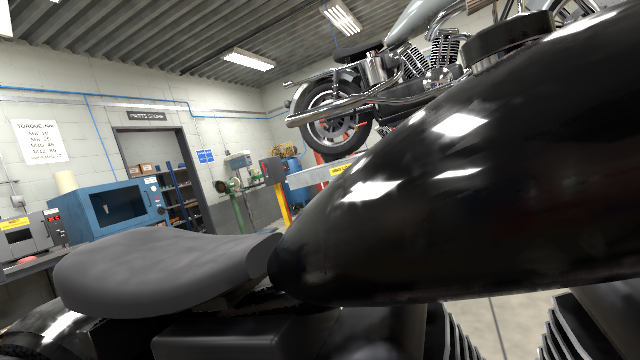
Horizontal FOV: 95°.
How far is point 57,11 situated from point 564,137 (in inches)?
161.84

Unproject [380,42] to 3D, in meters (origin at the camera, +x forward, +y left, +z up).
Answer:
(2.053, -0.424, 0.964)

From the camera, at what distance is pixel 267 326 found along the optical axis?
36.6cm

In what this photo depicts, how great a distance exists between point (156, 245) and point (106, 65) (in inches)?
175.77

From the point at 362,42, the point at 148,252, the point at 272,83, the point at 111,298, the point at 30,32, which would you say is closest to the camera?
the point at 111,298

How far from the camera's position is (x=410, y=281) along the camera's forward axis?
19.7 cm

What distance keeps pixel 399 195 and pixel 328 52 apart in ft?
20.71

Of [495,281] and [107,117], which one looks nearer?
[495,281]

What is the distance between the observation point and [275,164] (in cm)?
260.4

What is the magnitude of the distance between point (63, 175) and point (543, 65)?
12.523ft

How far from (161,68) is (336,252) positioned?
208.74 inches

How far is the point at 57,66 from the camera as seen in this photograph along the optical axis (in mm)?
3315

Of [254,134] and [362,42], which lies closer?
[362,42]

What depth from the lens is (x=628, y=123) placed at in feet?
0.39

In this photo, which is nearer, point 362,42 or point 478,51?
point 478,51

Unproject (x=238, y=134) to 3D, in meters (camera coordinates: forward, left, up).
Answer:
(5.931, 1.651, 0.922)

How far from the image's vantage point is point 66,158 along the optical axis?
3.18m

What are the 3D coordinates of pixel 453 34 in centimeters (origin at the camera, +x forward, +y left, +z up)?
(184.3, -84.0, 91.6)

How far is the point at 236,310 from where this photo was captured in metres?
0.42

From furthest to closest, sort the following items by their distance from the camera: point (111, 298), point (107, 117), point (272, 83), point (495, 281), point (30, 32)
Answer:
point (272, 83) → point (107, 117) → point (30, 32) → point (111, 298) → point (495, 281)

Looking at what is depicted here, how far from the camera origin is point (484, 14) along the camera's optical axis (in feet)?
16.72

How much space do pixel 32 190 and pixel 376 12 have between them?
5052 mm

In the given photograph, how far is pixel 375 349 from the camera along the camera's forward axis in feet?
0.93
